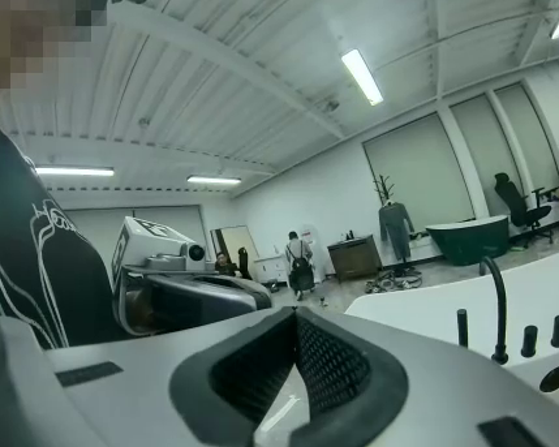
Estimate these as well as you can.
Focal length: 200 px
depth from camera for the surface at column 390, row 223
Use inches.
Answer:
The depth is 114.2 in.
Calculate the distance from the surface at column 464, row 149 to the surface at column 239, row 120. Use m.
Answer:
They're about 3.538 m apart.
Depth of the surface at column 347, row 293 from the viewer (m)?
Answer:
The depth is 2.808 m.
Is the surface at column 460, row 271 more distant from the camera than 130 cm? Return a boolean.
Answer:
true
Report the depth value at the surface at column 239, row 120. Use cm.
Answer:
I'd say 251.7 cm.
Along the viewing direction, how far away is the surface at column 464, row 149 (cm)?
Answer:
The depth is 223.4 cm.
